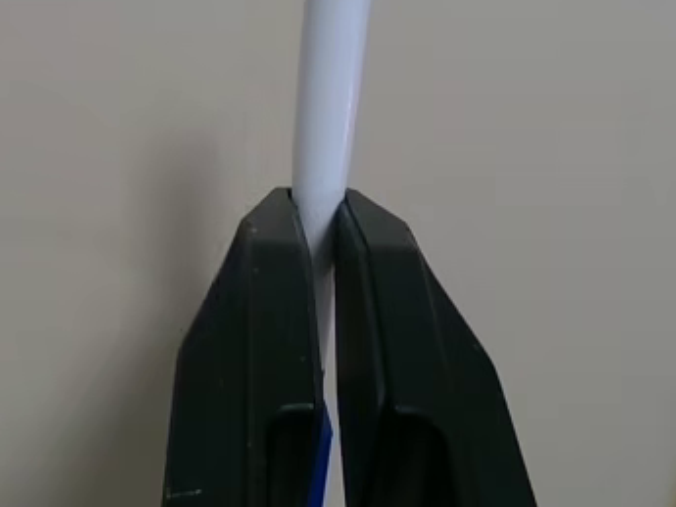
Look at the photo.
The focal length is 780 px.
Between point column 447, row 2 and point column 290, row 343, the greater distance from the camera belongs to point column 447, row 2.
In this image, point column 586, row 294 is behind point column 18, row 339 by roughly 0.03 m.
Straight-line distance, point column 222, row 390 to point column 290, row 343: 0.01 m.
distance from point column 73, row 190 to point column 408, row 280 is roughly 0.10 m
